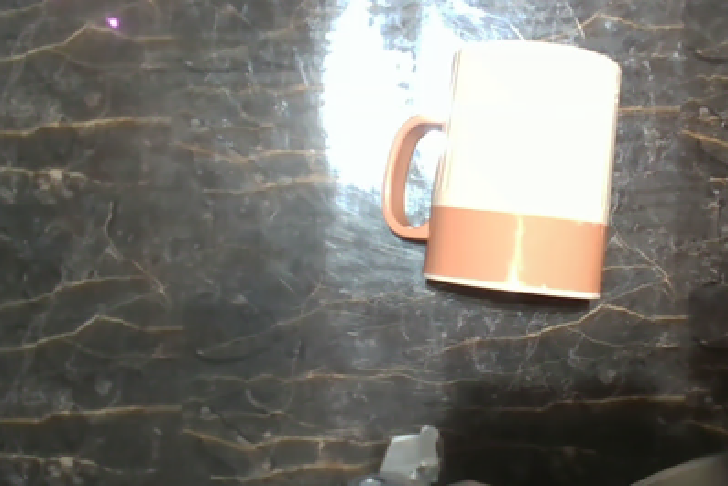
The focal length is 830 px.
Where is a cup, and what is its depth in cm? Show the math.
Pixel: (514, 231)
Endpoints: (488, 288), (510, 41)
Apparent size = sqrt((510 - 488)**2 + (288 - 41)**2) = 248 px
Real size ~ 10.5 cm
Depth = focal length * real size / apparent size = 830 * 10.5 / 248 = 35.1 cm
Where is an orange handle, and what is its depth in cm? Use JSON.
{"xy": [420, 125], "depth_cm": 41.7}
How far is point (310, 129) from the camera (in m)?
0.42
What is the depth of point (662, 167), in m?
0.42
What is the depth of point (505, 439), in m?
0.43
